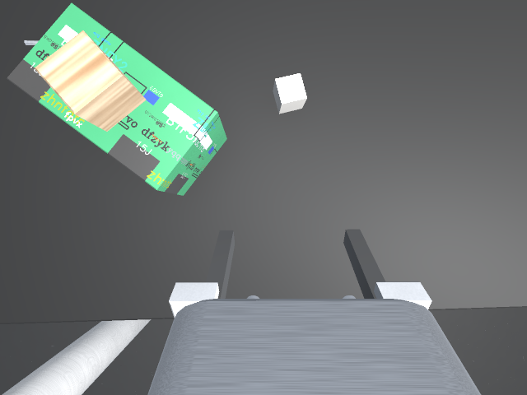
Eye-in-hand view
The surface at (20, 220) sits two hundred eighty-five millimetres from the gripper's fingertips.
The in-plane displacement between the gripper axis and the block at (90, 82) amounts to one hundred twenty-three millimetres left and seventy-seven millimetres up.
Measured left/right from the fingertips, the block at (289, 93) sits eight millimetres right.
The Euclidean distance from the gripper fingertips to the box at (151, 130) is one hundred thirty-one millimetres.
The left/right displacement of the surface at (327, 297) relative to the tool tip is fifty-one millimetres right.
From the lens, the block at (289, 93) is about two hundred fifty-six millimetres away.
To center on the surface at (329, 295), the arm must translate right.
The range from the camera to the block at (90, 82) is one hundred fifty-nine millimetres.
